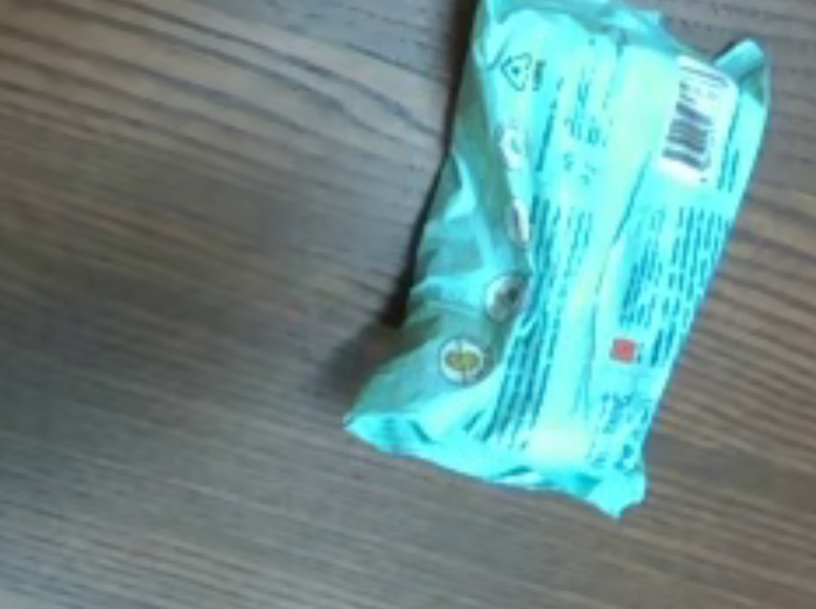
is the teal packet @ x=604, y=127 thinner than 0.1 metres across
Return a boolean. True
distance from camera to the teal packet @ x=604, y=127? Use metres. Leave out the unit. 0.269
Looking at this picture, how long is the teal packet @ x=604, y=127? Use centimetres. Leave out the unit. 11.9
